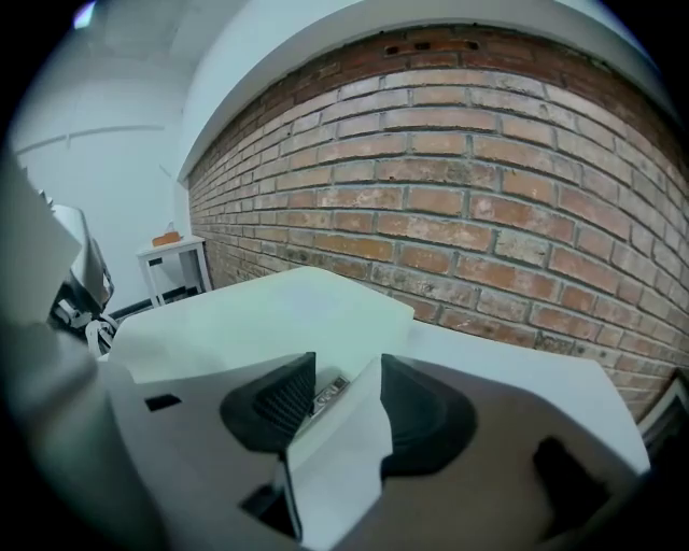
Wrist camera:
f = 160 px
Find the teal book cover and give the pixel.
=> No teal book cover in this image.
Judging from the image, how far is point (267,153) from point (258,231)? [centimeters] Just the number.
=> 31.2
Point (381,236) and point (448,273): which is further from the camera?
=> point (381,236)
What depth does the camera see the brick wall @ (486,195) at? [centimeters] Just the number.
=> 22.8
